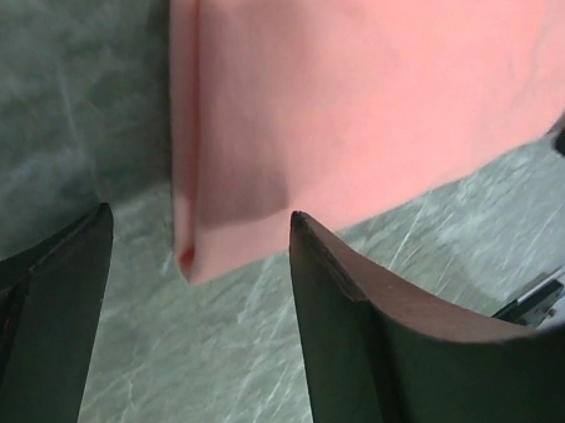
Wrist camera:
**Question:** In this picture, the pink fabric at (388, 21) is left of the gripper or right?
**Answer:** Right

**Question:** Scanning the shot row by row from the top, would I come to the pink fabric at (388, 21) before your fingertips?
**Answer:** Yes

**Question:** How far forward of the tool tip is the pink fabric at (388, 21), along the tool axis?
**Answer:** About 2.1 in

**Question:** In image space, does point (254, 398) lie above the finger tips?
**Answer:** No

